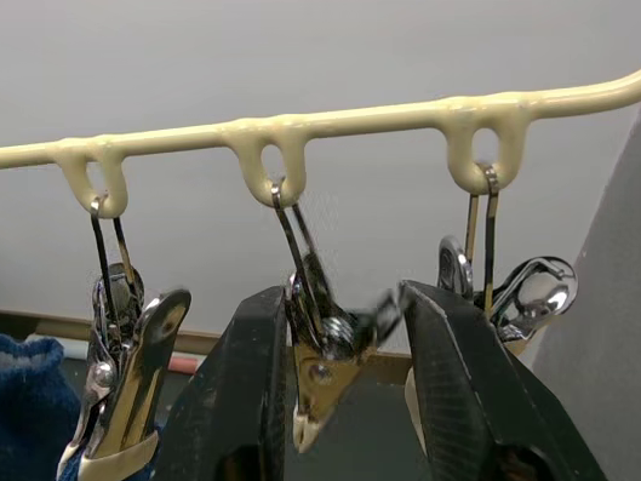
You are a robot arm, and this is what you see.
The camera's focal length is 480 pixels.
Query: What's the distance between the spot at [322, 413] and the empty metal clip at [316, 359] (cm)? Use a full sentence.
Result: The estimated distance from the empty metal clip at [316, 359] to the spot at [322, 413] is 1.2 centimetres.
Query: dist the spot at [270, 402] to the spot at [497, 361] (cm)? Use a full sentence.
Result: From the spot at [270, 402] to the spot at [497, 361] it is 3.4 centimetres.
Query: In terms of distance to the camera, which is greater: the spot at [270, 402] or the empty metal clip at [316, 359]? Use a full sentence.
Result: Of the spot at [270, 402] and the empty metal clip at [316, 359], the one farther from the camera is the empty metal clip at [316, 359].
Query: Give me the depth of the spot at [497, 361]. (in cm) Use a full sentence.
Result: The camera sees the spot at [497, 361] at a depth of 7.2 centimetres.
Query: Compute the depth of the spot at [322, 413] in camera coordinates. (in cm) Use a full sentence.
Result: The spot at [322, 413] is at a depth of 10.6 centimetres.
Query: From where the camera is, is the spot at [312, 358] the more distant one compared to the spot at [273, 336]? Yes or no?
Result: yes
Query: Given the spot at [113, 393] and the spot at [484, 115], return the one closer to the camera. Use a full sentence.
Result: Between the spot at [113, 393] and the spot at [484, 115], the one that comes first in depth is the spot at [484, 115].
